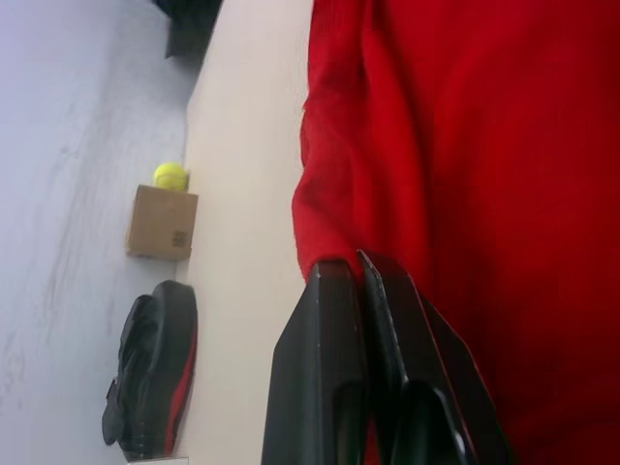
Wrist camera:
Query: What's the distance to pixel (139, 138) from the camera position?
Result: 29.7 inches
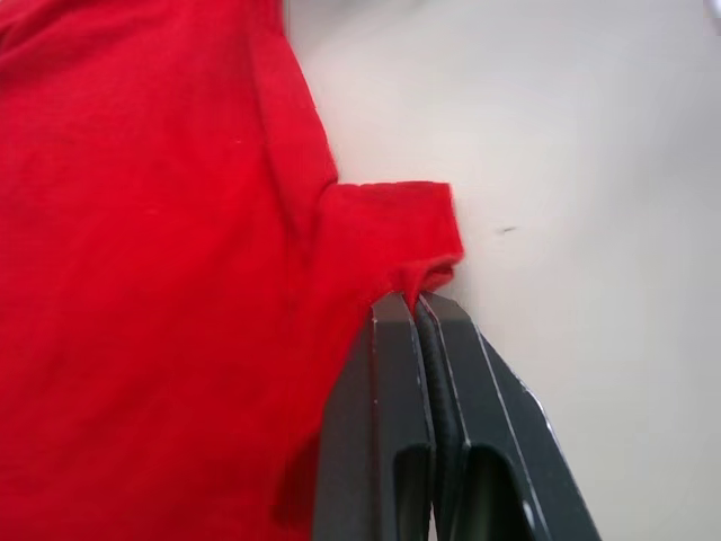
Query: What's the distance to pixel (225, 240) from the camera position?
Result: 6.0 inches
